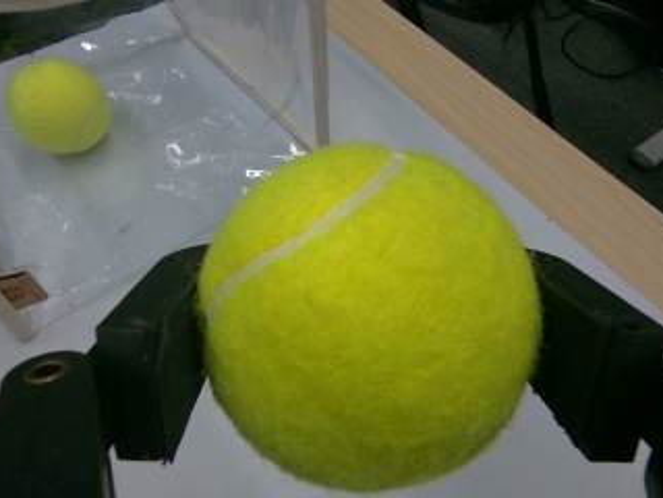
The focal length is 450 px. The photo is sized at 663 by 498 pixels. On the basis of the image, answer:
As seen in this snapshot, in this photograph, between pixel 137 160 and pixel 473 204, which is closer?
pixel 473 204

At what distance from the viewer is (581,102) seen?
132.6 cm

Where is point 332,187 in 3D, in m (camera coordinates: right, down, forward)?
(0.000, -0.010, 0.073)

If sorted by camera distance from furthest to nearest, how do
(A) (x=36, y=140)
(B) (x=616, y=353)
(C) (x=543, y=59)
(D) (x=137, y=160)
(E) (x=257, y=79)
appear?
1. (C) (x=543, y=59)
2. (E) (x=257, y=79)
3. (D) (x=137, y=160)
4. (A) (x=36, y=140)
5. (B) (x=616, y=353)

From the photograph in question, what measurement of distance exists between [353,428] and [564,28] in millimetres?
1779

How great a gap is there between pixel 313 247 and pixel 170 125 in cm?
34.4

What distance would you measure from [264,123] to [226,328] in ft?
1.069

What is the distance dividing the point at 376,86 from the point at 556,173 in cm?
17.2

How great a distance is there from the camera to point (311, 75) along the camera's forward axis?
0.291 meters

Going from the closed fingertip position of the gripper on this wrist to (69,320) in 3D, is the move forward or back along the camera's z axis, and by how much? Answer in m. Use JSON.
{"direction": "forward", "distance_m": 0.173}

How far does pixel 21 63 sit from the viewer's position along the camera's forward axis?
1.294 feet

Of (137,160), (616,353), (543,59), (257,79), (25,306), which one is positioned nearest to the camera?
(616,353)

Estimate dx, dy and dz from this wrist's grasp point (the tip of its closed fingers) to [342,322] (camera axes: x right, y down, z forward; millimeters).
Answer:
(-4, 4, -47)

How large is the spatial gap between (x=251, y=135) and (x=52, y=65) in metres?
0.147

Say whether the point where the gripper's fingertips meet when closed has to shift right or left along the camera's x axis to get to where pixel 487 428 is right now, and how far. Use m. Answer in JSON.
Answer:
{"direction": "right", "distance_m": 0.019}

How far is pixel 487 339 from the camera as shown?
6.9 cm

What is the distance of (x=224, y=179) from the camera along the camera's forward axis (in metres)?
0.345

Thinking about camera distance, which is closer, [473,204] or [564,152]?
[473,204]

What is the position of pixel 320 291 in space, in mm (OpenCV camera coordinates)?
(-2, 6, 66)

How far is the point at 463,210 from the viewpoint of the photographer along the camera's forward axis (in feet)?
0.245

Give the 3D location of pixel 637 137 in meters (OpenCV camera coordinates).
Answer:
(0.853, -0.310, 1.270)

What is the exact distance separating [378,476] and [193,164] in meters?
0.318

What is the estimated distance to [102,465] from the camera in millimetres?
49

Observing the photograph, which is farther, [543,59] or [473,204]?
[543,59]

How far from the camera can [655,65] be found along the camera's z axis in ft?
4.637

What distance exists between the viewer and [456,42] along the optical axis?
144.3 centimetres

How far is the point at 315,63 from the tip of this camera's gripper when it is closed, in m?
0.207
